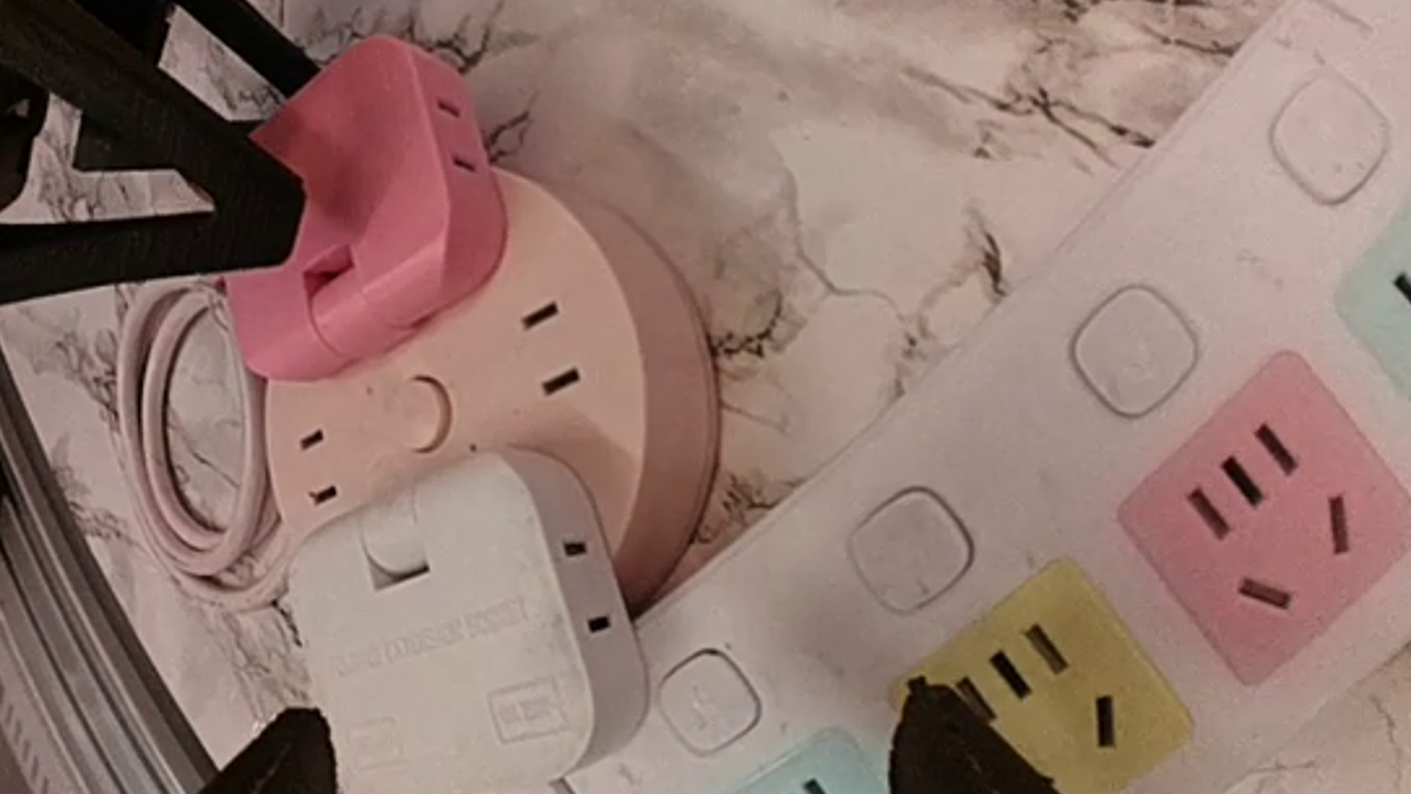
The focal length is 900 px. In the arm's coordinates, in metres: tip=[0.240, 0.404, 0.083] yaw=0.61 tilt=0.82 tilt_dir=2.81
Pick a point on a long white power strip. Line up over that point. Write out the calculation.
Long white power strip: pixel (1151, 521)
Going straight down, the gripper lands at: (753, 676)
Offset right in the picture: about 0.060 m
Offset up in the picture: about 0.023 m
Picture right, in the arm's axes = (cos(yaw), sin(yaw)) = (cos(0.61), sin(0.61)) = (0.820, 0.573)
Picture up, in the arm's axes = (-sin(yaw), cos(yaw)) = (-0.573, 0.820)
Move = offset right * picture right + offset up * picture up = 0.060 * (0.820, 0.573) + 0.023 * (-0.573, 0.820) = (0.036, 0.053) m
Goal = tip + move = (0.240, 0.404) + (0.036, 0.053) = (0.276, 0.457) m
Distance to move = sqrt(0.036^2 + 0.053^2) = 0.064 m
Lined up before moving (within 0.02 m)? 0.064 >= 0.02, so no
